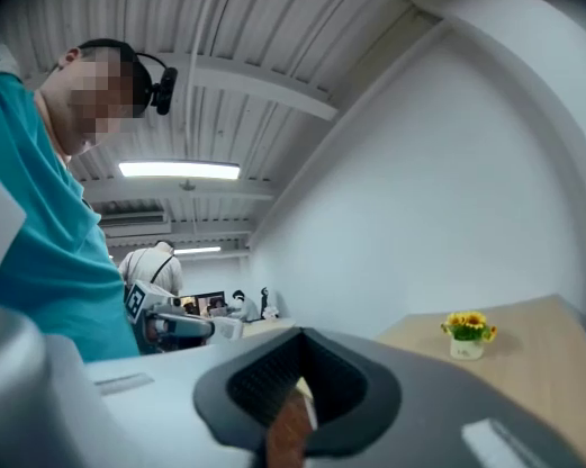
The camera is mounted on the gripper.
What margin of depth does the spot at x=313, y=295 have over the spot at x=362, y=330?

0.68 m.

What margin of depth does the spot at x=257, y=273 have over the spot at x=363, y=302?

2.58 m.

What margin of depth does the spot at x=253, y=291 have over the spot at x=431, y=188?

3.48 m.

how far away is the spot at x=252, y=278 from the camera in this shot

4.29 m.

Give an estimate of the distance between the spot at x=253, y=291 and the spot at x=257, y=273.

0.75 m.

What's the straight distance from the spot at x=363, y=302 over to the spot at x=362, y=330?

0.29 m.

